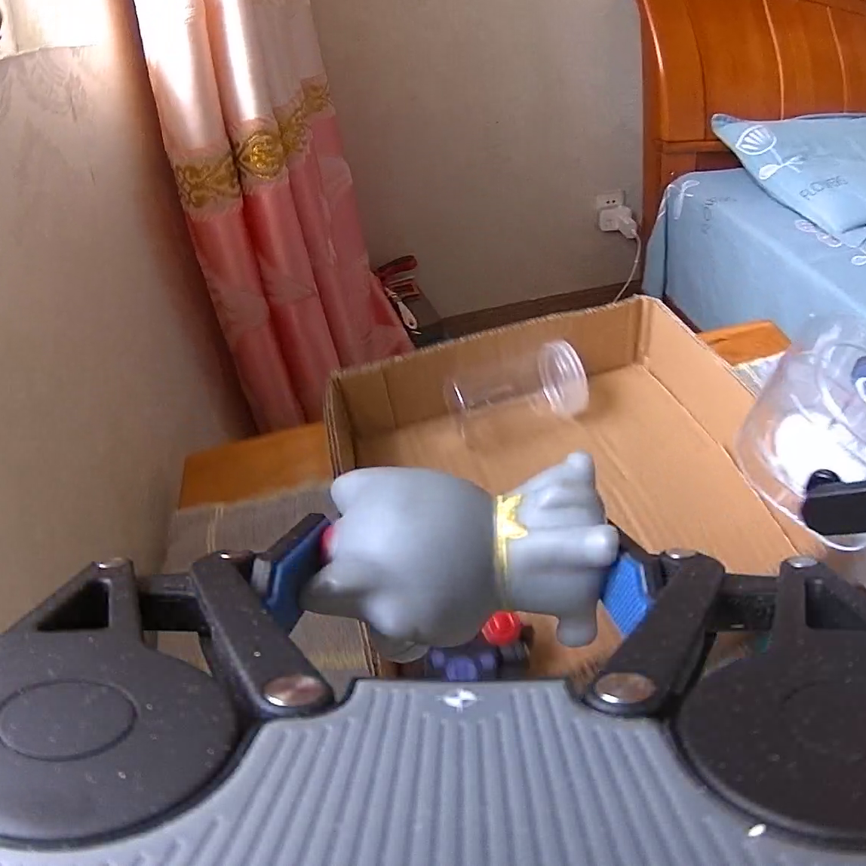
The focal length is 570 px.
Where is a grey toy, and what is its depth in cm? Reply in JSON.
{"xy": [429, 554], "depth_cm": 11.5}
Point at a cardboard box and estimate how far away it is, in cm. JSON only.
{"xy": [668, 407], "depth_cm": 40.3}
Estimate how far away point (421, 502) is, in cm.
12.3
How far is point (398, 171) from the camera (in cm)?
121.0
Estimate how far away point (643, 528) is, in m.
0.32
